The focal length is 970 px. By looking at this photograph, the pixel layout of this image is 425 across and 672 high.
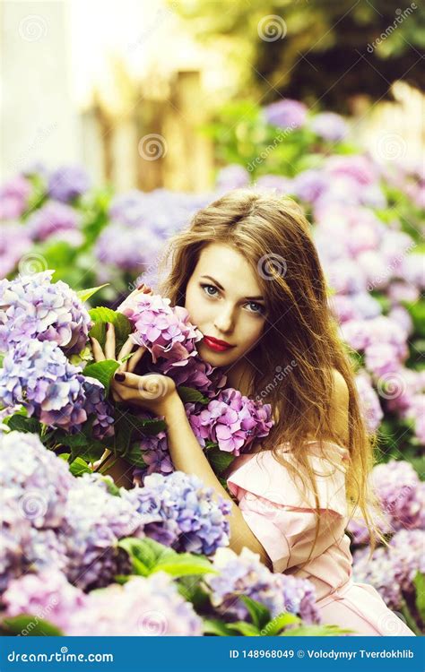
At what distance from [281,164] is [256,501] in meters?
3.83

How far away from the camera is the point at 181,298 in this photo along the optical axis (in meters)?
2.26

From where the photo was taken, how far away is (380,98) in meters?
10.3

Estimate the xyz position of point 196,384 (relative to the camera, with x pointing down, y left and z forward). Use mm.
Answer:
(105, 34, 2066)

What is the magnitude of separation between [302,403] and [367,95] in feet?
29.2

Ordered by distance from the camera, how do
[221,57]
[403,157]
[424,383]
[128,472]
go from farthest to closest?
[221,57]
[403,157]
[424,383]
[128,472]

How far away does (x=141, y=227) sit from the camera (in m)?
4.83

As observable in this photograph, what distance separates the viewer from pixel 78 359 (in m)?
1.88

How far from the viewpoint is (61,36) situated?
30.8ft

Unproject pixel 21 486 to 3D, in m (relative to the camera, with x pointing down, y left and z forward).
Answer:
(0.22, 0.27, 1.39)

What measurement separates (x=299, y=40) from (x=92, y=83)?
86.5 inches

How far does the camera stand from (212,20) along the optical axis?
33.7 ft

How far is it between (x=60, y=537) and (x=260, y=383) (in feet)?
2.77

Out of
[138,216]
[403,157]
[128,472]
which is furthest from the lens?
[403,157]

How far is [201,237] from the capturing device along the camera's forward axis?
2.21m

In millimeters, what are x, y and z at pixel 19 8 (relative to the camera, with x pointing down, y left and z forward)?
(-3056, 1802, 9008)

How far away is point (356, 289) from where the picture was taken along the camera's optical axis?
420 cm

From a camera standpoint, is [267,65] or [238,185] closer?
[238,185]

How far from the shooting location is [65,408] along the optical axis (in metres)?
1.73

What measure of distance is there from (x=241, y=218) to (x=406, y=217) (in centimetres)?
362

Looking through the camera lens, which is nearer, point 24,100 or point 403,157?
point 403,157

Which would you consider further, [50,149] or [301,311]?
[50,149]

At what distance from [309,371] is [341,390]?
123 millimetres
